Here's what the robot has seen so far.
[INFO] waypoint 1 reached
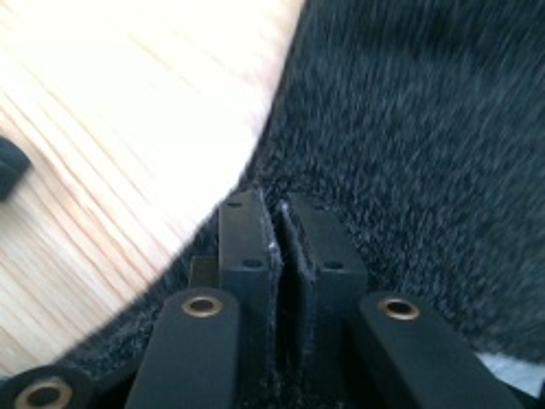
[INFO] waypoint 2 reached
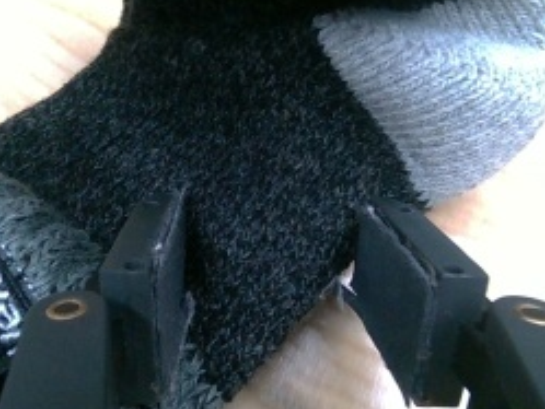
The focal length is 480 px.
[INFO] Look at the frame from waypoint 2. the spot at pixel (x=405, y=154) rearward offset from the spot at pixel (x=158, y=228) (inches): 1.2
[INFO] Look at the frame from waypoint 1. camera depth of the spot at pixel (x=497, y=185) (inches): 6.3
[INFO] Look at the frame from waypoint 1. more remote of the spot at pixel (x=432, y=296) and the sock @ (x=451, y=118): sock @ (x=451, y=118)
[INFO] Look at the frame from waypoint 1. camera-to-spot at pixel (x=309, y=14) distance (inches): 7.6
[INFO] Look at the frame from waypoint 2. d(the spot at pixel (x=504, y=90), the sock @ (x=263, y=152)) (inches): 2.3
